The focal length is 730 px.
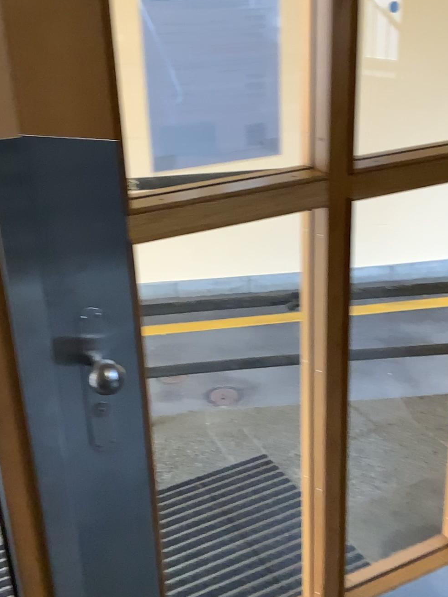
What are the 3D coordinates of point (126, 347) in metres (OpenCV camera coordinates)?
(-0.14, 0.07, 1.05)

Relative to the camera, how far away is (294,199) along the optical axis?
1103 mm

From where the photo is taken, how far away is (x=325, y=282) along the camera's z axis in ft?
3.95

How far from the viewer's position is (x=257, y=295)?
2.57 meters

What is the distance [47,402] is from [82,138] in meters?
0.38

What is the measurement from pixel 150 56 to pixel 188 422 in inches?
77.4

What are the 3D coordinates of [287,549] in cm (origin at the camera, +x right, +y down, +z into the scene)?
(18, 71, 209)

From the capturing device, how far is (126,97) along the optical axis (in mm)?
976

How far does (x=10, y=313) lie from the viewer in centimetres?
98

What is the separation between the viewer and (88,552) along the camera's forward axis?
1.17 m

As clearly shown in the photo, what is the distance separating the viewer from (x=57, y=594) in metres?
1.17

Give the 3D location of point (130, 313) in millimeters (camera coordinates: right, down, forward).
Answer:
(-134, 21, 1042)

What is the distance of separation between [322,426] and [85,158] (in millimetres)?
655

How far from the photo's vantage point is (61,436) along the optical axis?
107 centimetres

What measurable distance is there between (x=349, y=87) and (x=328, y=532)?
83cm

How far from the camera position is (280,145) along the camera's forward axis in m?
1.14

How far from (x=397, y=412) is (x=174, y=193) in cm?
193

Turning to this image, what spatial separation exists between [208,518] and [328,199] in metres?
1.37
